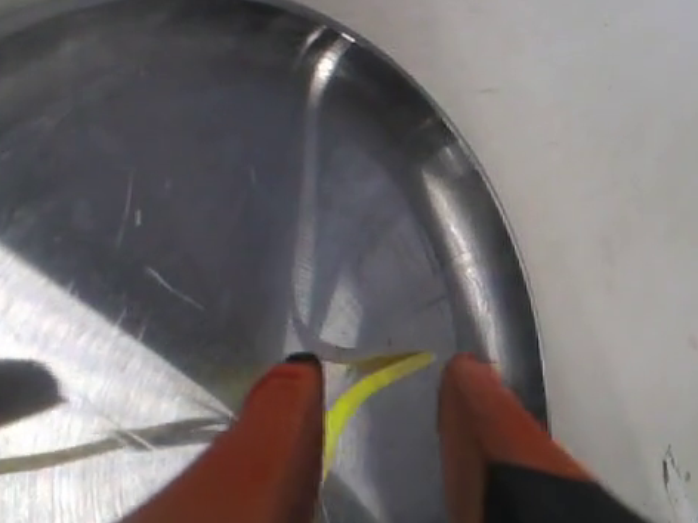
> camera to the spot at [139, 206] distance pls
Report lengths in inches.
7.4 inches
> camera to the spot at [405, 132] distance pls
Report lengths in inches.
10.1 inches
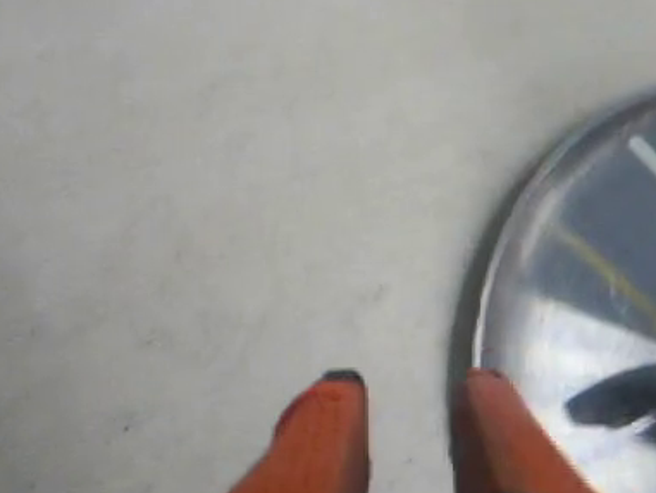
> camera to the spot at [16, 50] distance pls
Report lengths in inches.
13.0 inches
> camera to the plate at [618, 330] distance pls
Report lengths in inches.
13.2 inches
